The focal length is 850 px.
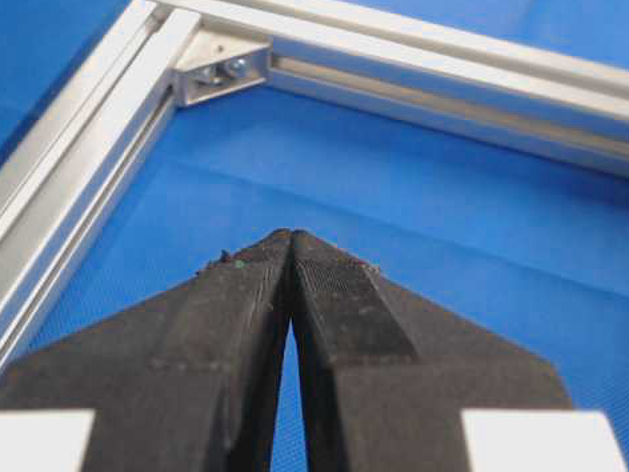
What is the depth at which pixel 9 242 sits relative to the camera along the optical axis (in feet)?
0.836

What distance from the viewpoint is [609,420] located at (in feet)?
0.860

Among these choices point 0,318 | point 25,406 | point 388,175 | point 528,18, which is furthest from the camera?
point 528,18

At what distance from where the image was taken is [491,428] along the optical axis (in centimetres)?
7.0

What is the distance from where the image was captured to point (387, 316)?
9.6 cm

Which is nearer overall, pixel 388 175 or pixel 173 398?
pixel 173 398

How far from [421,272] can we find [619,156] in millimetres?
94

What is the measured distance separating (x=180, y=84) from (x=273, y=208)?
0.210 feet

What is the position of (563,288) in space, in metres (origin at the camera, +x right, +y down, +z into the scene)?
(0.085, 0.018, 0.294)

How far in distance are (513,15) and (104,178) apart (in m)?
0.214

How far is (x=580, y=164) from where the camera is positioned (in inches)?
13.06

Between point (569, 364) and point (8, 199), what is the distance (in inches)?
7.29

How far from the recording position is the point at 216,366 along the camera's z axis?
79 mm

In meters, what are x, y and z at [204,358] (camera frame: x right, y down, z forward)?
(-0.011, 0.012, 0.082)

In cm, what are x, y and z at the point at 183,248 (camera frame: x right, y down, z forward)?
(-4.5, 0.4, 28.9)

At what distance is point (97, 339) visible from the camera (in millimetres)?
87

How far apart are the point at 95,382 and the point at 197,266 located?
21.0cm

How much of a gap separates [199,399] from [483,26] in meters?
0.346

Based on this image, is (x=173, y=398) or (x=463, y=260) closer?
(x=173, y=398)

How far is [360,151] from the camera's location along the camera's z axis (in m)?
0.329

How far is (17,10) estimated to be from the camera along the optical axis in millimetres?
367

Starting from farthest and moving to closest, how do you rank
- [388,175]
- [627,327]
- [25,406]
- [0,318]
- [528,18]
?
[528,18] → [388,175] → [627,327] → [0,318] → [25,406]
